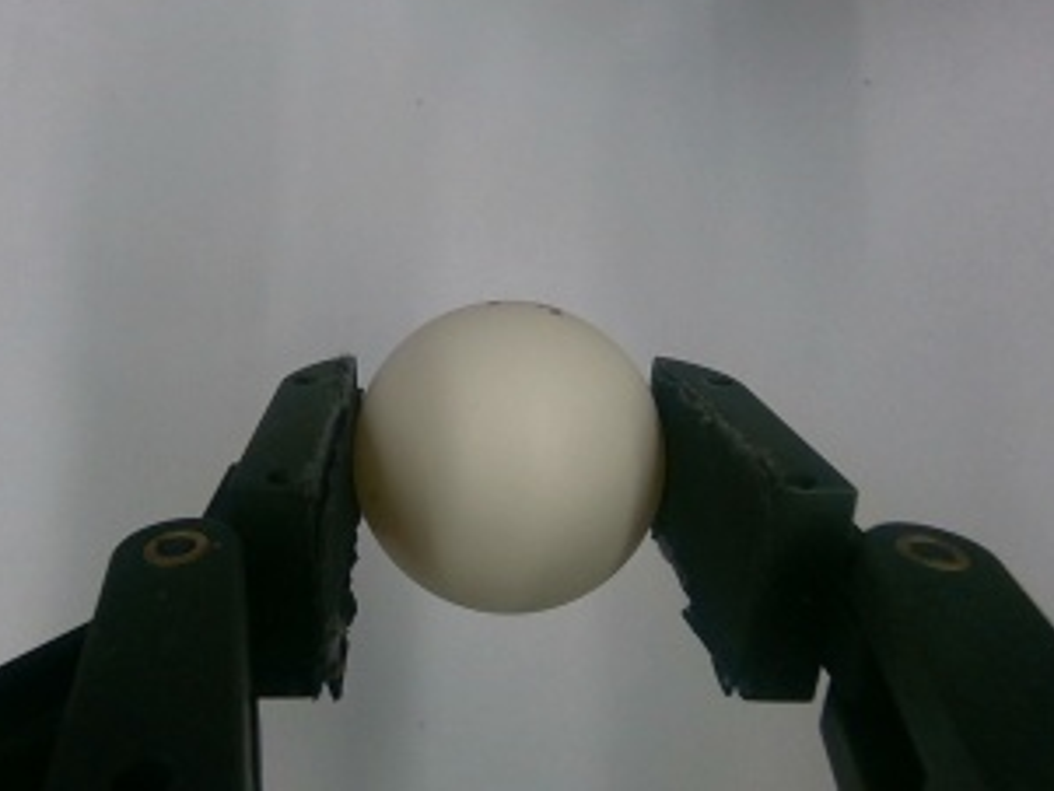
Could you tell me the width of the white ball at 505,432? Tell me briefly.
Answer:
Measured across, the white ball at 505,432 comes to 1.3 in.
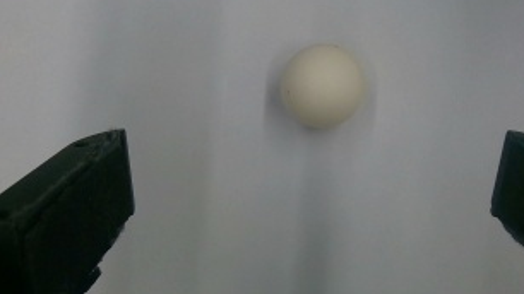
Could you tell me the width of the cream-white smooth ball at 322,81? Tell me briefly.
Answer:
Measured across, the cream-white smooth ball at 322,81 comes to 1.5 in.
